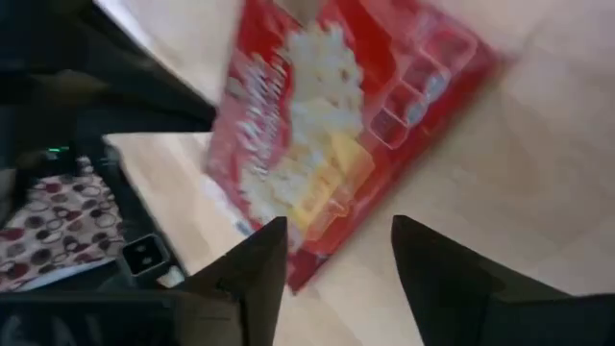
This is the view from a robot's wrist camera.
Distance, point (342, 112) to the bag at (317, 155)? (in cm) Leave out the unit. 2.3
As seen in the photo, which lies farther from the camera: the bag at (317, 155) or point (373, 103)? bag at (317, 155)
I'd like the distance from the camera to point (342, 112). (in cm) Leave out the unit. 12.1
Which is more close to camera, point (284, 318) or point (372, 42)? point (372, 42)
camera to point (536, 116) distance pls
(in cm) Leave out the unit. 8.5
